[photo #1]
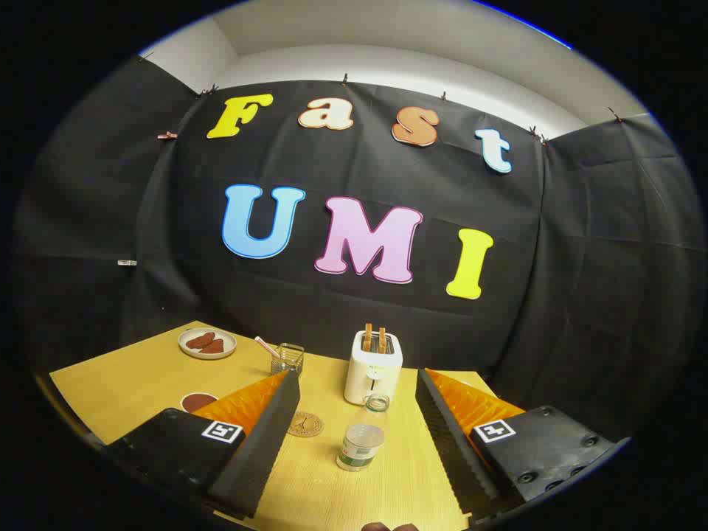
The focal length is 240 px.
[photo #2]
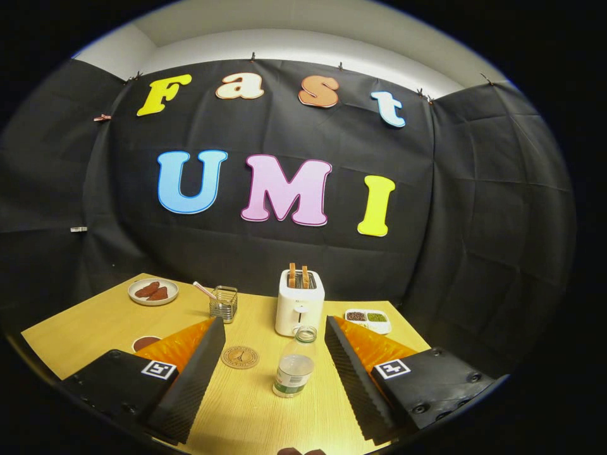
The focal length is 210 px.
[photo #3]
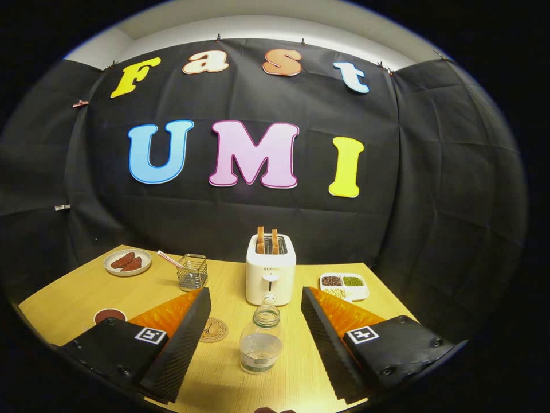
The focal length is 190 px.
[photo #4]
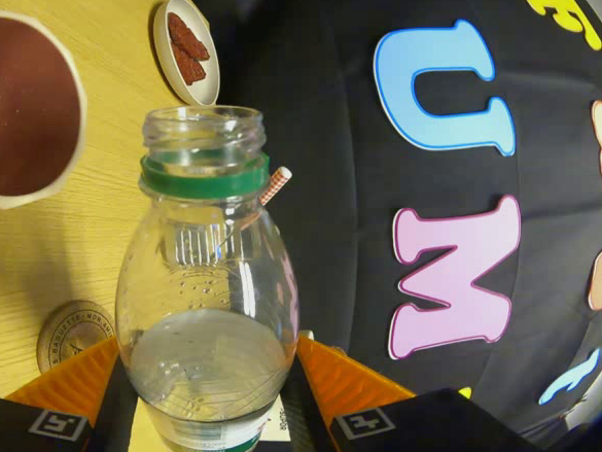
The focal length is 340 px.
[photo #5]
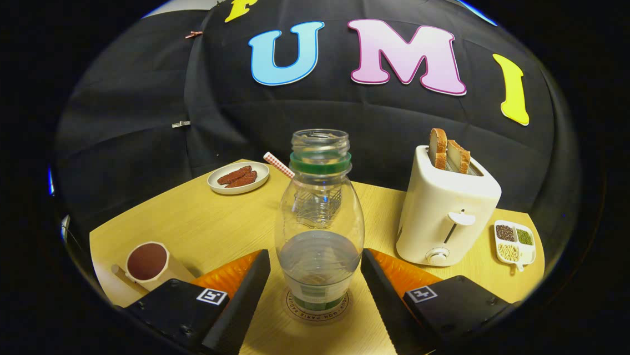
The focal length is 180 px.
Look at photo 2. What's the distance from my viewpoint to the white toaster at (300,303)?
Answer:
47.4 cm
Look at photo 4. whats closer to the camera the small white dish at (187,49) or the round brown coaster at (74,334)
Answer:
the round brown coaster
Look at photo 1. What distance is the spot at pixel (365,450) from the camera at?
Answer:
24.2 cm
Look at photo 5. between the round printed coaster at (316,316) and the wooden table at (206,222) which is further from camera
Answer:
the wooden table
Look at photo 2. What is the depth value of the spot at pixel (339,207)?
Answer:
84.8 cm
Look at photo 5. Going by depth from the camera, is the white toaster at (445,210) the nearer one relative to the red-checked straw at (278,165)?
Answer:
yes
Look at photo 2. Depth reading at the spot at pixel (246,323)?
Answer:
53.0 cm
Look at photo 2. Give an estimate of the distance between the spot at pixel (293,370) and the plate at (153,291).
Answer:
60.6 cm
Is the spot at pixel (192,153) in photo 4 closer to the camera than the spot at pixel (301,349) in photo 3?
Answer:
yes
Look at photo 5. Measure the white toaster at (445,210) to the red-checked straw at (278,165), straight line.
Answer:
24.8 cm
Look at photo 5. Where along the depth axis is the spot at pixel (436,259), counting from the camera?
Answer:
18.8 cm
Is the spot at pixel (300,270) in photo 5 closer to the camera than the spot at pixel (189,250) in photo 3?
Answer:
yes
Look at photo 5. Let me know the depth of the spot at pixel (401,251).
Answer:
23.2 cm
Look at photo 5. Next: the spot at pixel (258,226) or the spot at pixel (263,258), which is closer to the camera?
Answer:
the spot at pixel (263,258)
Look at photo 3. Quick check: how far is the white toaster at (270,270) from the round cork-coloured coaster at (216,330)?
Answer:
20.2 cm
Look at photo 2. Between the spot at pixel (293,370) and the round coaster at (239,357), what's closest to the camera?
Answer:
the spot at pixel (293,370)
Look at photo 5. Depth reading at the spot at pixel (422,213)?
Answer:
19.0 cm
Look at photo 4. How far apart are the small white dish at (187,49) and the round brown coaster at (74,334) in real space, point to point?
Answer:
50.0 cm
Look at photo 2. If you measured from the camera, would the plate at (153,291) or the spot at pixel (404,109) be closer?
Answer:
the plate at (153,291)
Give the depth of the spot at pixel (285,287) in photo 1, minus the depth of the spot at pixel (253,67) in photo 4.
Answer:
20.1 cm
